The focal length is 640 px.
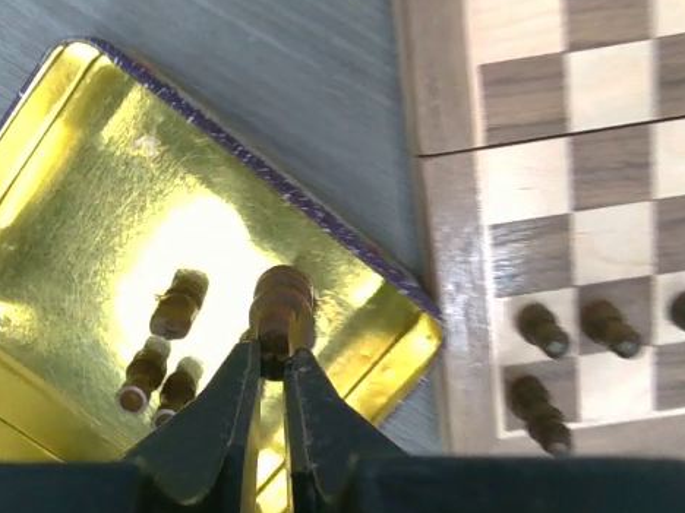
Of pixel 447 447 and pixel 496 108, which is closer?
pixel 496 108

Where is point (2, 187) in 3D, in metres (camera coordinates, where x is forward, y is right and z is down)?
(0.246, -0.139, -0.028)

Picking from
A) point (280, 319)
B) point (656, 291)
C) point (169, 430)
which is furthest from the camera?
point (656, 291)

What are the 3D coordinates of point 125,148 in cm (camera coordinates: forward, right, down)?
(24.9, -8.8, -4.4)

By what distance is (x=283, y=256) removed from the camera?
0.264m

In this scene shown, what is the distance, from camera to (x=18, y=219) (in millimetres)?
253

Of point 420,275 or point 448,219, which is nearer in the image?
point 448,219

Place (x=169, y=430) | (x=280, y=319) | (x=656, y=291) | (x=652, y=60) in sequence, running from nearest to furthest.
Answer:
(x=169, y=430) < (x=280, y=319) < (x=652, y=60) < (x=656, y=291)

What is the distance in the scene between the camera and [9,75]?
0.244m

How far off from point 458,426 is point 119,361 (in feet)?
0.488

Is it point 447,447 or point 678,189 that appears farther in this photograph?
point 447,447

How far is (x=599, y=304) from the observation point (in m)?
0.256

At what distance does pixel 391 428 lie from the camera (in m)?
0.290

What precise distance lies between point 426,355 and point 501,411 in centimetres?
5.7

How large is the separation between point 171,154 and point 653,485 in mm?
239

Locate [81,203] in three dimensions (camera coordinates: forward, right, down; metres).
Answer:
(0.253, -0.108, -0.022)

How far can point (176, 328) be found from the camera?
0.230m

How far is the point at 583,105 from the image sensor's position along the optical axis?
0.781 ft

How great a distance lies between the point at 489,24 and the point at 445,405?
14.9 cm

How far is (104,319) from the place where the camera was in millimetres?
266

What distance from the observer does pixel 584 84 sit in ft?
0.775

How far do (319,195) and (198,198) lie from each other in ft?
0.164

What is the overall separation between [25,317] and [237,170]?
114 millimetres
